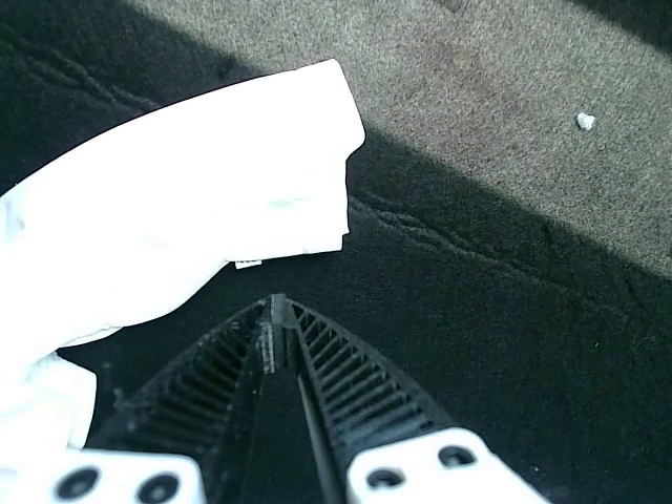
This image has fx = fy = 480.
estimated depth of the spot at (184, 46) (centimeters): 24.1
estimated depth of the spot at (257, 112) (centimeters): 23.0
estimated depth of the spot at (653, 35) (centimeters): 25.8
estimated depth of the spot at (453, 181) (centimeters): 26.2
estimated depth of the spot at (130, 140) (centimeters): 22.9
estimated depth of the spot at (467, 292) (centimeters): 27.5
